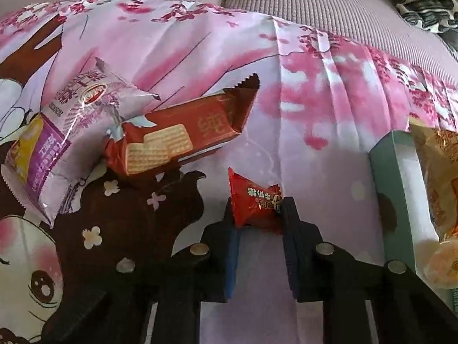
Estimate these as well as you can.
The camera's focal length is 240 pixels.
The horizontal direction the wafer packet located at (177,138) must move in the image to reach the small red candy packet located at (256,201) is right.
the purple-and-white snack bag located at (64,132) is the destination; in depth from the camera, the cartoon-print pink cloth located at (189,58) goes closer
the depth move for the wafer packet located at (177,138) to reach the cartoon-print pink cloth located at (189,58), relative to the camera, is farther
